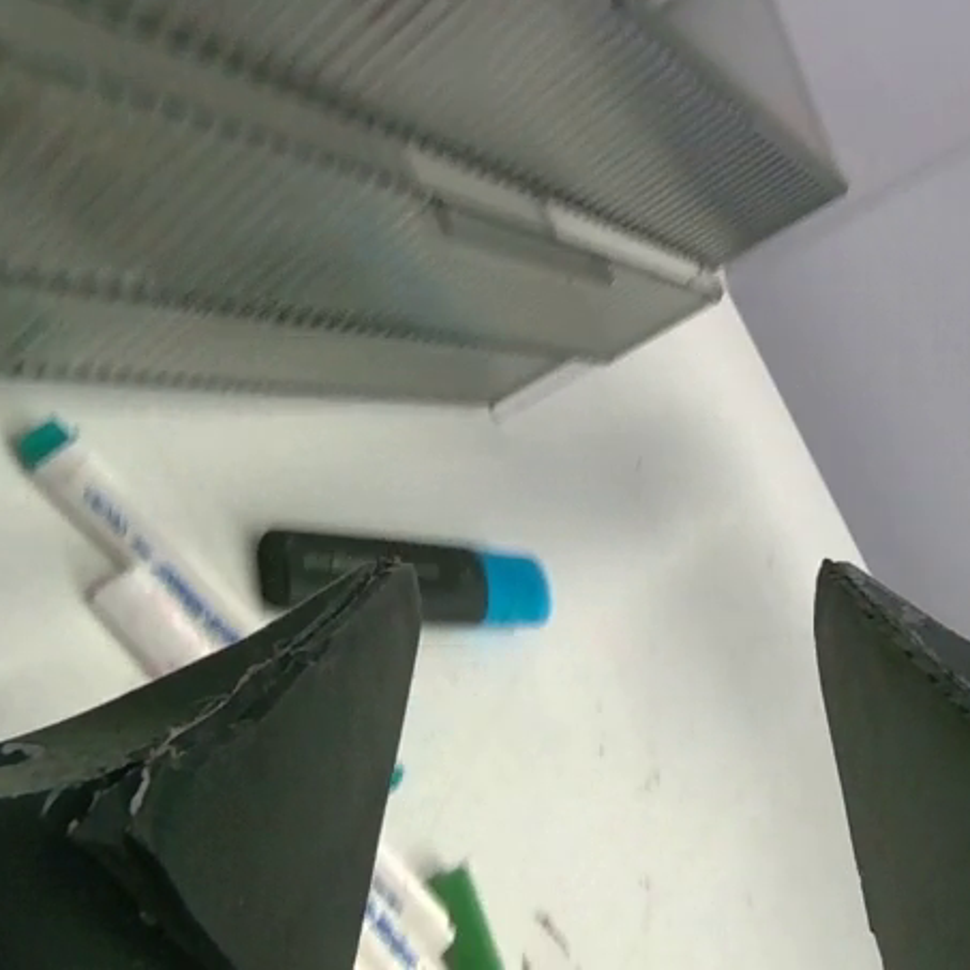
How far should the end effector advance along its axis to be level with the white cap at pixel (144, 617)?
Options: 2.3 centimeters | 0.6 centimeters | 1.2 centimeters
2.3 centimeters
Does the white cap at pixel (144, 617) appear on the left or right relative to the tool tip?
Options: left | right
left
